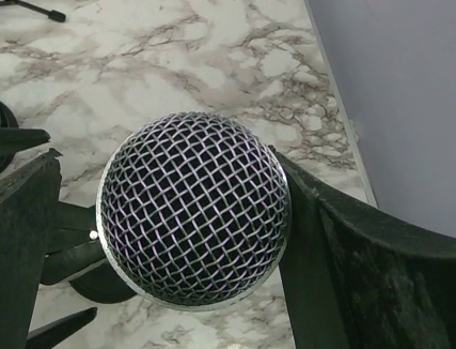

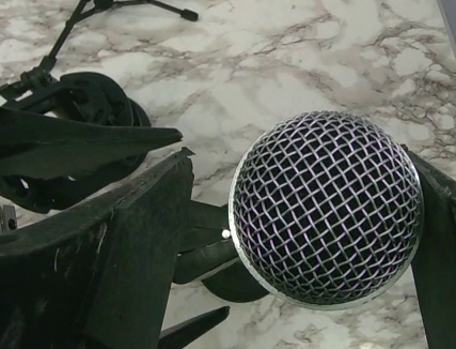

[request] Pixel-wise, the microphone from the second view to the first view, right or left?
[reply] left
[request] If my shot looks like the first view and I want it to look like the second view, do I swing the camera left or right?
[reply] left
